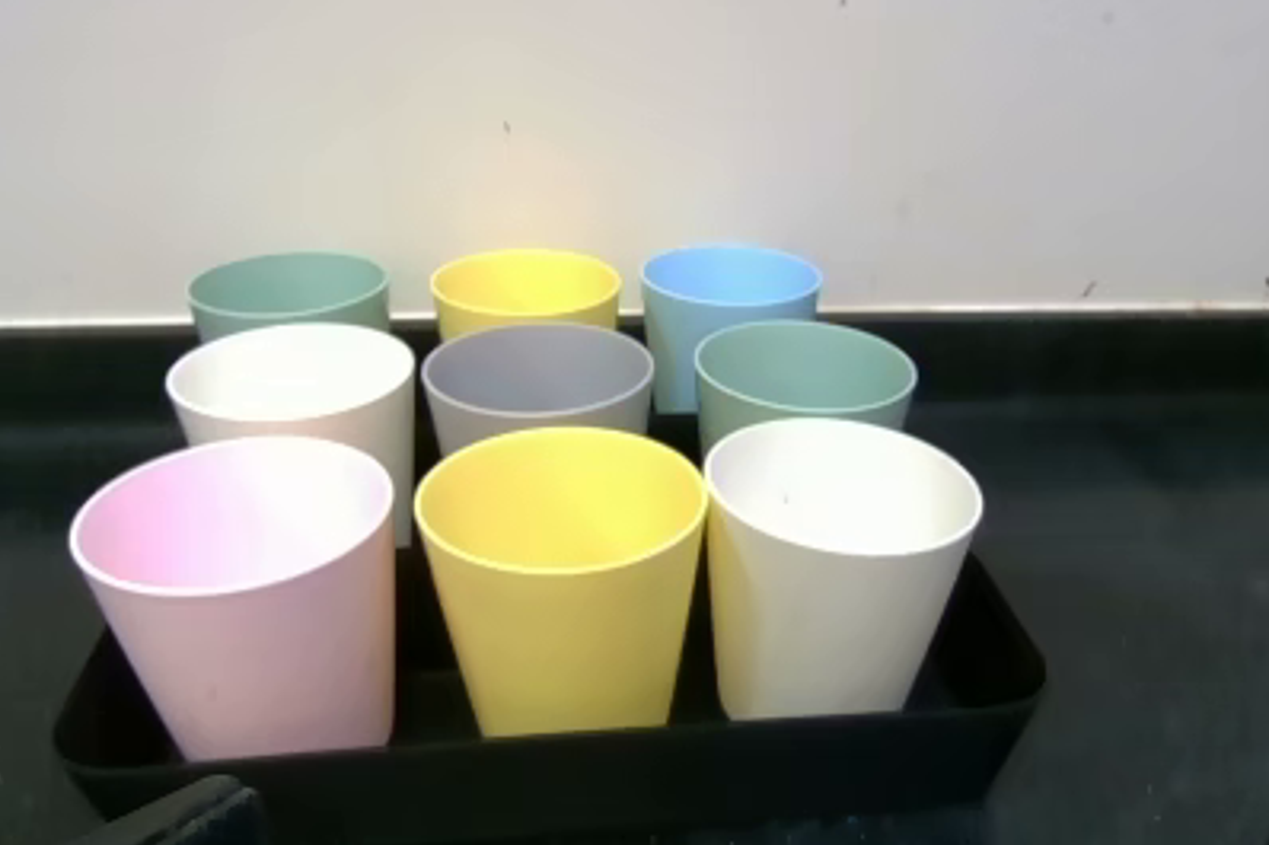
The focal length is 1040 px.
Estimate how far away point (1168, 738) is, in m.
0.326
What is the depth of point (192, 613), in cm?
23.1
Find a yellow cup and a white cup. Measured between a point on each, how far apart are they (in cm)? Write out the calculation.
Yellow cup: pixel (559, 508), depth ≈ 30.1 cm
White cup: pixel (843, 521), depth ≈ 30.5 cm
Gap in the image plane ≈ 8.3 cm
Depth gap = 30.5 - 30.1 = 0.4 cm
Distance = √(gap in the image plane² + depth gap²) = √(8.3² + 0.4²) = 8.3 cm
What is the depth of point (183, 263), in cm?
44.8
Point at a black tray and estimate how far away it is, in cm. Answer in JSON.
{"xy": [709, 770], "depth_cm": 27.5}
